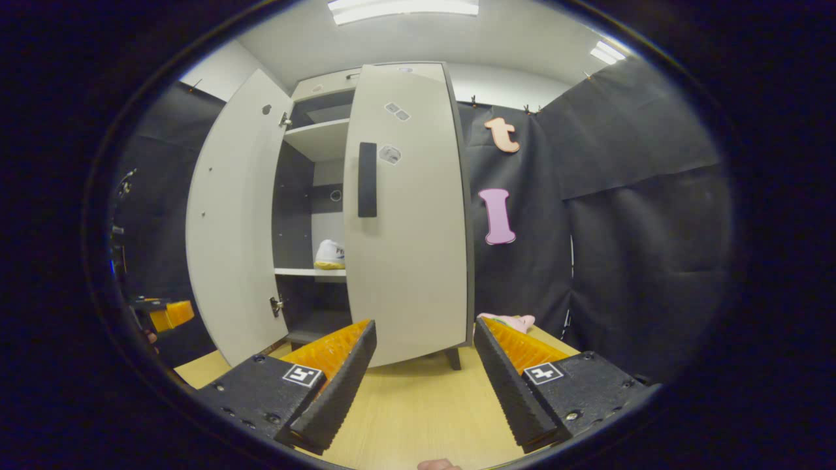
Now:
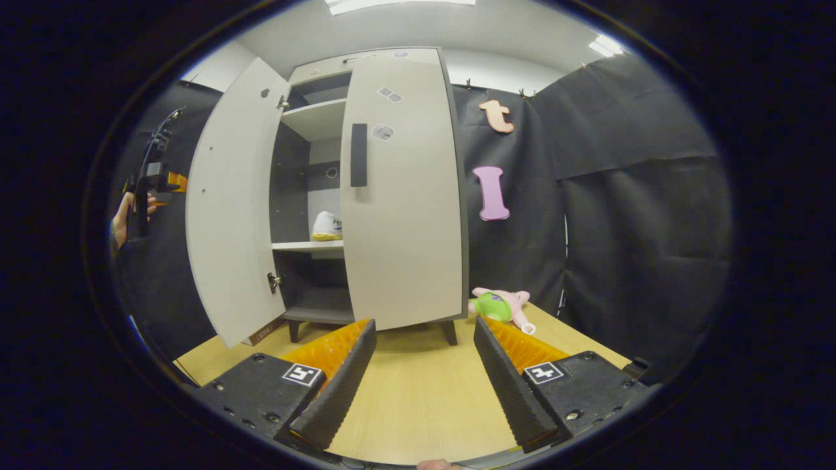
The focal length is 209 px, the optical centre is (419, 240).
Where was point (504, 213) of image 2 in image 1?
[510, 236]
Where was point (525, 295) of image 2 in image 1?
[530, 319]
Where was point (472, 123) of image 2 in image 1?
[478, 143]
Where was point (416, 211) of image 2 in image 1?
[421, 241]
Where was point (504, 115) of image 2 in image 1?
[509, 133]
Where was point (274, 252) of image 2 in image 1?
[277, 277]
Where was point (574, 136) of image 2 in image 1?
[579, 154]
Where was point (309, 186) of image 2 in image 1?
[312, 208]
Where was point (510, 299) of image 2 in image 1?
[515, 324]
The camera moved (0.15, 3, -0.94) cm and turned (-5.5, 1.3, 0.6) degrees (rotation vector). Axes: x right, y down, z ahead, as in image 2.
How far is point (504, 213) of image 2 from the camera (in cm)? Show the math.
Match in image 1: (510, 236)
Lens distortion: small
With the camera's turn undone = (510, 236) rotated by (5.5, -1.3, -0.6) degrees = (505, 215)
Parallax in y = 215 - 213 = 2 px, too small to triangulate
Depth ≈ 94.6 cm
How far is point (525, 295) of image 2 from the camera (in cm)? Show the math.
Match in image 1: (530, 319)
Lens distortion: too large to triangulate
Depth ≈ 72.0 cm
